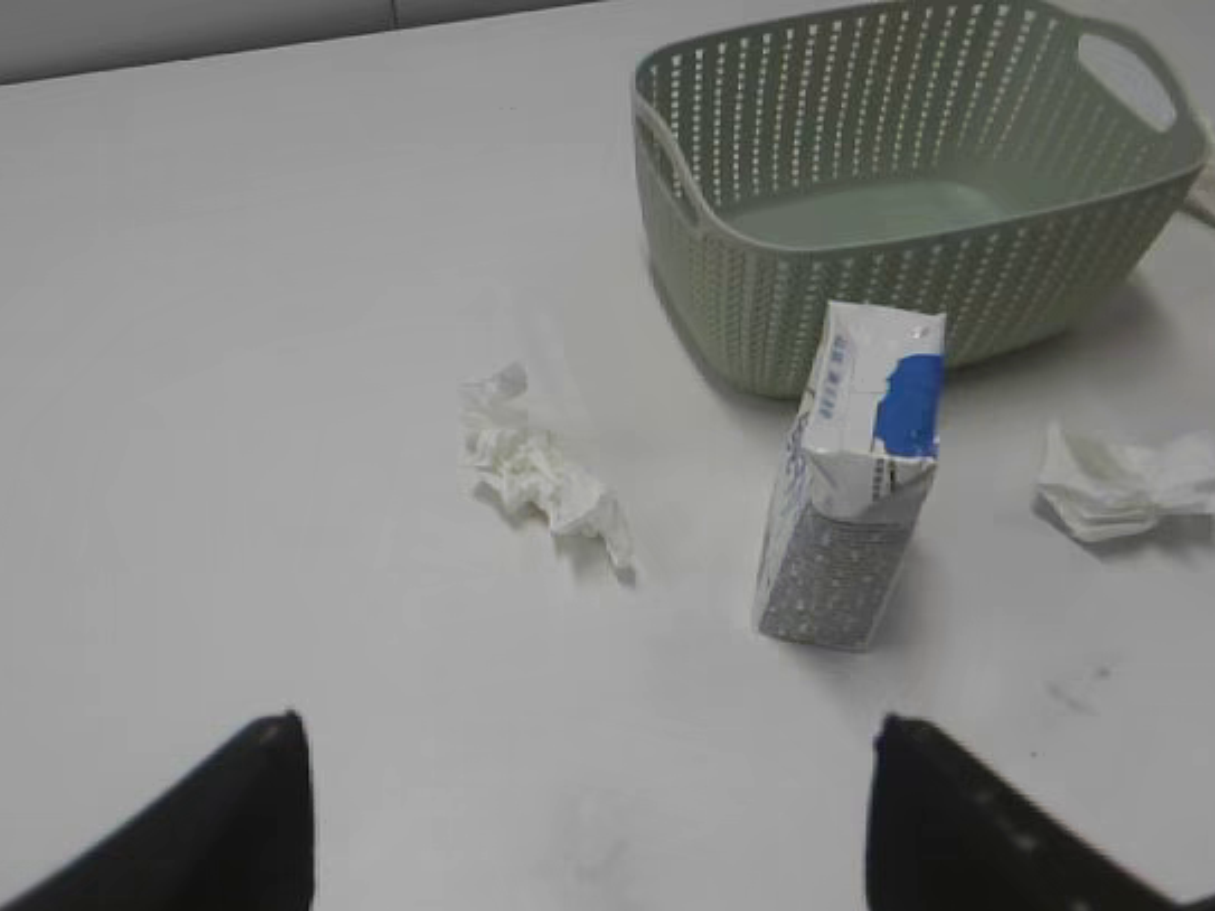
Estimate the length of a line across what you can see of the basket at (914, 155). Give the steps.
Real size ≈ 22.0 cm
Edges: (646, 234), (1200, 129)
Size in the image = √((1200 − 646)² + (234 − 129)²) = 564 px
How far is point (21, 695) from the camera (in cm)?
38.3
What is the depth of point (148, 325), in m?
0.499
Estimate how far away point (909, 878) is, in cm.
10.6
